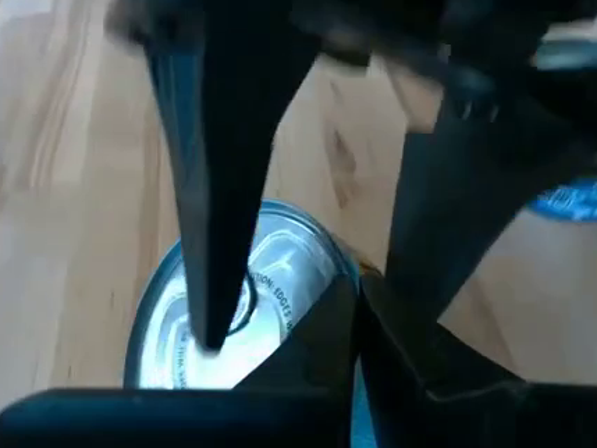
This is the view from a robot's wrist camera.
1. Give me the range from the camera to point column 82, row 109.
About 0.279 metres
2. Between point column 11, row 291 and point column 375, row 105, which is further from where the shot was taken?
Point column 375, row 105
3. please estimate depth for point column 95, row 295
About 0.208 metres
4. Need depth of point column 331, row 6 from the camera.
About 0.093 metres
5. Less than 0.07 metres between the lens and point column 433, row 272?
No
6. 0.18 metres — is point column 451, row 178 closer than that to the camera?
Yes
